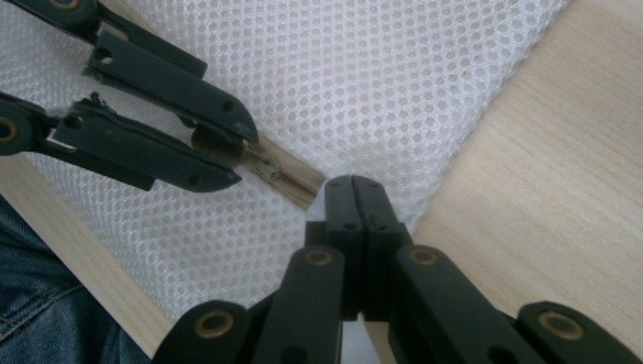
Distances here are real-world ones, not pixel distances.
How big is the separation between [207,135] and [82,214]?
7.6 centimetres

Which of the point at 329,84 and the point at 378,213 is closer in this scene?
the point at 378,213

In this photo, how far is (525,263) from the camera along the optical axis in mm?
103

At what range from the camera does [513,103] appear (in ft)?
0.349

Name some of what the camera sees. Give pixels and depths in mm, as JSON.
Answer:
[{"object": "zipper", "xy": [284, 175], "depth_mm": 111}]

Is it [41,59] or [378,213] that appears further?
[41,59]

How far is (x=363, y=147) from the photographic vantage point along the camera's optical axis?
4.27 inches

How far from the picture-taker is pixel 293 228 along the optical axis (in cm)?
10.7

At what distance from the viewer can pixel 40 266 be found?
0.207m

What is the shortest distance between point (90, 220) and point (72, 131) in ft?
0.263

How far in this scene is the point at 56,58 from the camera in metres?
0.135

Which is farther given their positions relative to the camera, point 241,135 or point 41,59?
point 41,59

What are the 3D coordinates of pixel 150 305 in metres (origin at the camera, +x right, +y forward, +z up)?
(-0.065, 0.125, -0.047)

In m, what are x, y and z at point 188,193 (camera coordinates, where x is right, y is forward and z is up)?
(-0.047, 0.116, -0.004)

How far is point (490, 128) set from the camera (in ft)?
0.352

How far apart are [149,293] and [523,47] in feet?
0.499

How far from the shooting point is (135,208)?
121mm

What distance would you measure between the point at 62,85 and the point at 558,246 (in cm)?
19.1
